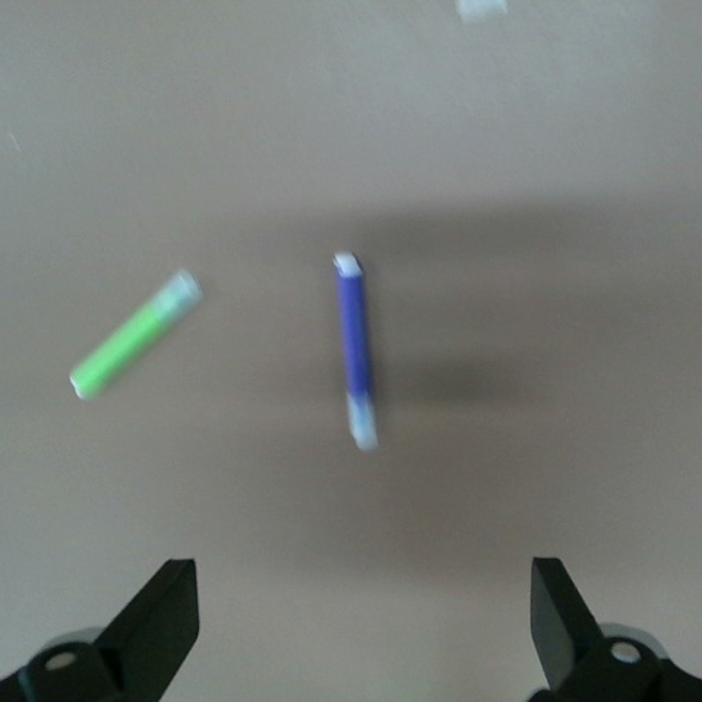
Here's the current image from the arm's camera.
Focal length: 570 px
> Suppose a straight sweep across the picture passes the purple pen at pixel <354, 347> and then the green pen at pixel <135, 335>. Does it end on the right or left side?
Left
> If the purple pen at pixel <354, 347> were shoved straight away from the green pen at pixel <135, 335>, which way would it slide in the camera's view, right or left?
Right
